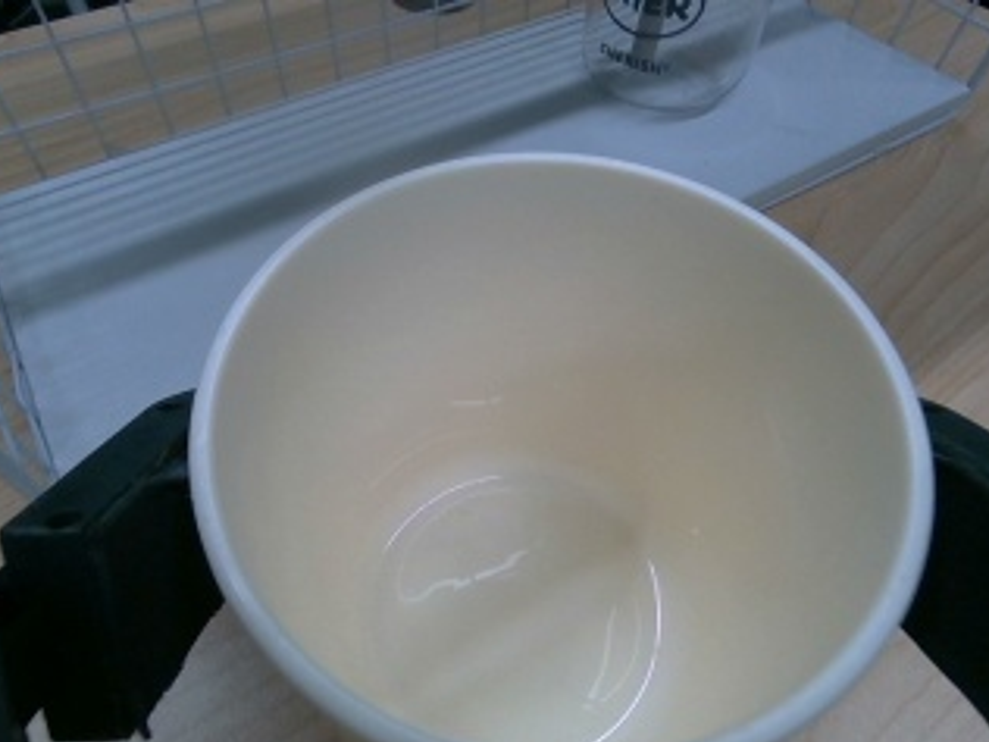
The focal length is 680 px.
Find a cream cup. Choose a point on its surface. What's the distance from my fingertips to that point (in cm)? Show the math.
Where the fingertips would meet: at (524, 421), depth: about 11.4 cm
Cream cup: at (555, 455), depth: about 14.0 cm
Ahead = object depth - fingertip depth = 14.0 - 11.4 = 2.6 cm
Right of the fingertips: about 0.9 cm
Down from the fingertips: about 0.9 cm
Straight-line distance = sqrt(ahead^2 + right^2 + down^2) = sqrt(2.6^2 + 0.9^2 + 0.9^2) = 2.9 cm
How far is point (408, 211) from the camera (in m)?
0.094
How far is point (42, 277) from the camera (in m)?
0.232
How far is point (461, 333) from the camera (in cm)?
11.4
